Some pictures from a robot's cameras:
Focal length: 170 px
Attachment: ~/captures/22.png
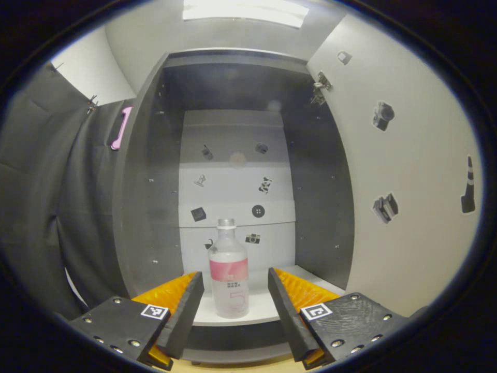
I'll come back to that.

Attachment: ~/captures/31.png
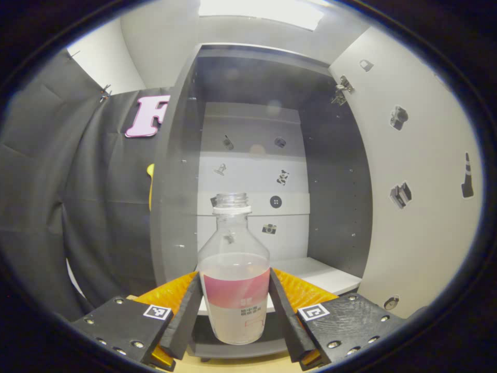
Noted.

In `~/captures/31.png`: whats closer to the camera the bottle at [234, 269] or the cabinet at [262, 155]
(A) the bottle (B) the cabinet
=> (A)
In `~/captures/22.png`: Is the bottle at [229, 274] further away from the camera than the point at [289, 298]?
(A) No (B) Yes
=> (B)
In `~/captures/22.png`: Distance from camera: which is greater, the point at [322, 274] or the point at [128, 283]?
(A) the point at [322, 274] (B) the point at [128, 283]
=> (A)
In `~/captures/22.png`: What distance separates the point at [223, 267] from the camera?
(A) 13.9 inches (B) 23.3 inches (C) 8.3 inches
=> (C)
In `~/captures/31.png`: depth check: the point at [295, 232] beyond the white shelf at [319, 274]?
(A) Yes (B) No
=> (A)
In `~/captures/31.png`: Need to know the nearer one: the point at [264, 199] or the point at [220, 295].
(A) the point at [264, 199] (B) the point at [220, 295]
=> (B)
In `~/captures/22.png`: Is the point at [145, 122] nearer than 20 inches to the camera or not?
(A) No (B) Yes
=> (B)
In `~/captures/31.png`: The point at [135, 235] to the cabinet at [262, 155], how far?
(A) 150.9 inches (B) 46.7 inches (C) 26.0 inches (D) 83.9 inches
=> (C)
